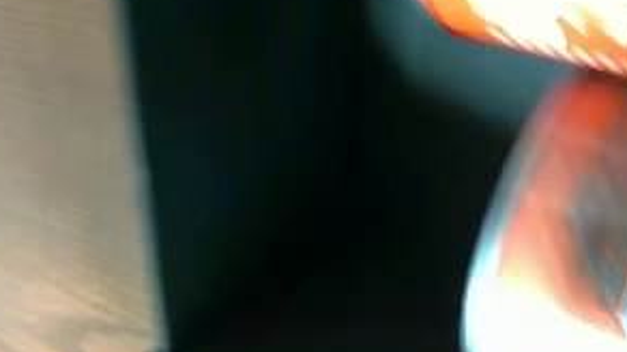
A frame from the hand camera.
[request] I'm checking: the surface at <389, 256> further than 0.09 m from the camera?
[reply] Yes.
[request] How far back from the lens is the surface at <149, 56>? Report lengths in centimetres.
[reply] Estimated at 13.6 cm.
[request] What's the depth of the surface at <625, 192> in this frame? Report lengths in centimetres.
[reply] 10.0 cm or so.
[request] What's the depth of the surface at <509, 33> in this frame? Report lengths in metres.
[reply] Roughly 0.107 m.
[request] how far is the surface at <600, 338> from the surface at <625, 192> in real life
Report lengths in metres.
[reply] My estimate is 0.023 m.
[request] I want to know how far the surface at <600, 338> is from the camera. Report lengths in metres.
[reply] Around 0.098 m.
